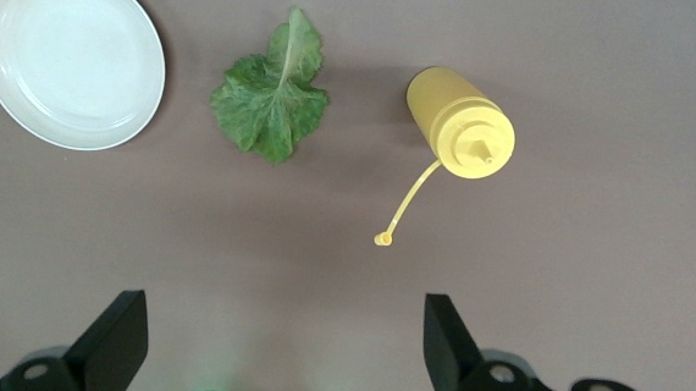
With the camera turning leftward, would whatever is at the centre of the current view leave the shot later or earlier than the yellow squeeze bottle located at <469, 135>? Later
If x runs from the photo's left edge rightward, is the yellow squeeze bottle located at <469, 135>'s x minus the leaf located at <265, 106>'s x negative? No
